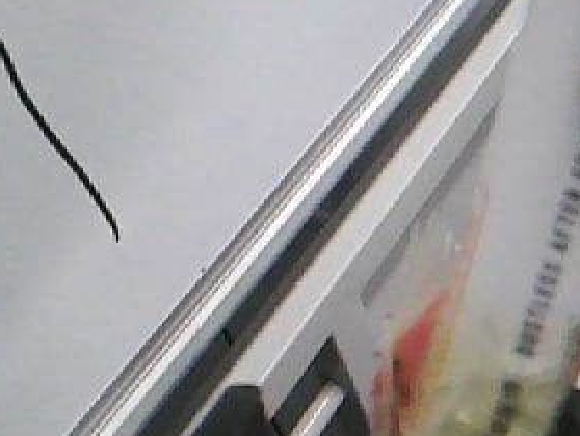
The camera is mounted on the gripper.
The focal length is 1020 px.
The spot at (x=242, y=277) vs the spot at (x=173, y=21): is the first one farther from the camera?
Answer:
yes
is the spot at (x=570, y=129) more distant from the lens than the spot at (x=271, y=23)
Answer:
no
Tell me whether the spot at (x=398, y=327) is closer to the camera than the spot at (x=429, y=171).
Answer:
yes
